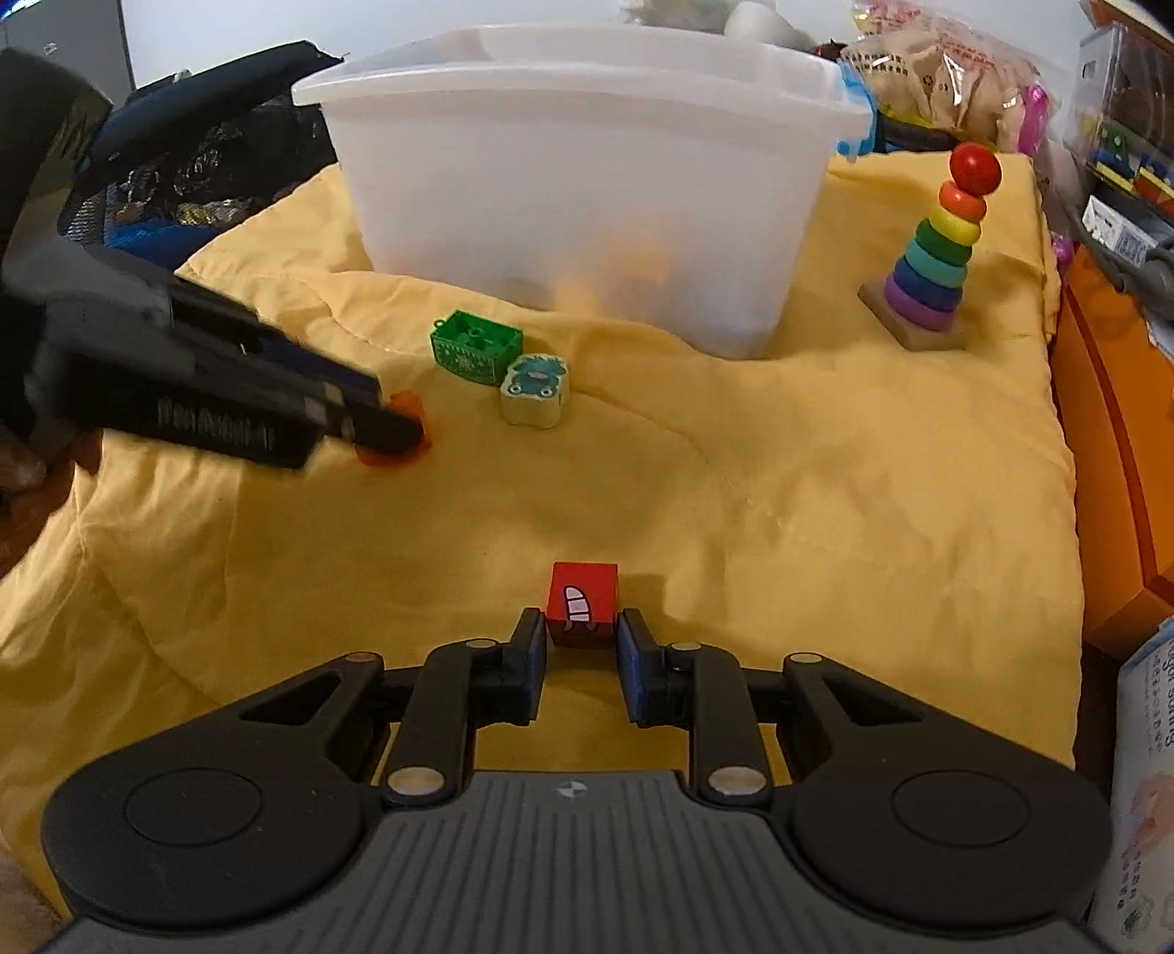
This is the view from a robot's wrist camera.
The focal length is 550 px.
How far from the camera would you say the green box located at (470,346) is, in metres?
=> Somewhere near 0.222 metres.
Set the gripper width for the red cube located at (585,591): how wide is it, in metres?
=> 0.018 metres wide.
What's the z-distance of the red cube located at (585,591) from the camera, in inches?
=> 5.6 inches or so.
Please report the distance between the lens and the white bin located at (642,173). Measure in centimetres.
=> Roughly 18.6 centimetres.
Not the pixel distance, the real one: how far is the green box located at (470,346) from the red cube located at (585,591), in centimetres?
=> Just about 12.8 centimetres.
